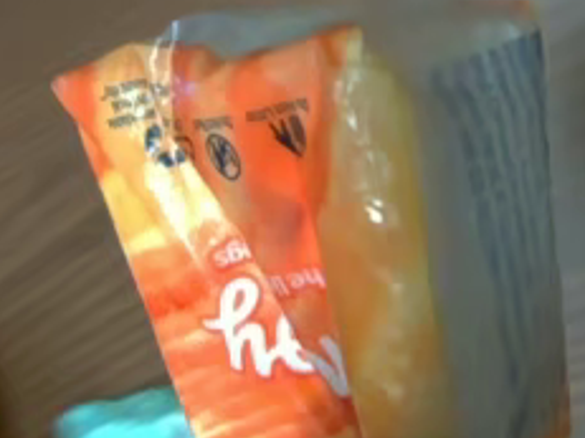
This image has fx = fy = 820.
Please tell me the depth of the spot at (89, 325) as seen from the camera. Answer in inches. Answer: Looks like 14.7 inches.
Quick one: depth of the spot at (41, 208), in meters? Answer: Roughly 0.370 meters.
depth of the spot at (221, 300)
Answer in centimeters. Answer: That's 9.4 centimeters.
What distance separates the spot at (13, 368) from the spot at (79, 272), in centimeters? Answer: Estimated: 6.3 centimeters.
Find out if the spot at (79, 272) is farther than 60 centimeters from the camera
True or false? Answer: false
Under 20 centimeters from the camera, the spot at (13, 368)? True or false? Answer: false
